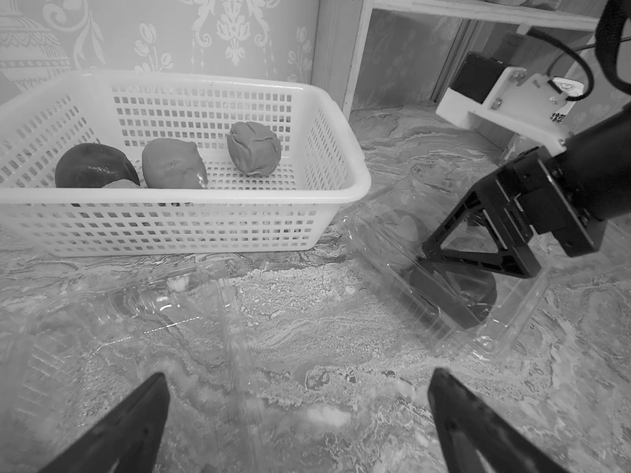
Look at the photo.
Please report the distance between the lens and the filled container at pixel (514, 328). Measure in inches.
Roughly 11.3 in
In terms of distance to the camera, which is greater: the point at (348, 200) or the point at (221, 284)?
The point at (221, 284)
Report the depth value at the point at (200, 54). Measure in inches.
Roughly 17.0 in
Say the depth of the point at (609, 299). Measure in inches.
Roughly 13.1 in
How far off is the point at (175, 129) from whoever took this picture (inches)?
Roughly 15.0 in
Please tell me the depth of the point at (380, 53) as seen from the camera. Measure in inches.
Roughly 24.4 in
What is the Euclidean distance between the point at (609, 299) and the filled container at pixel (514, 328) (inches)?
Roughly 5.8 in
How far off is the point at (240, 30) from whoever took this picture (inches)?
Roughly 17.4 in
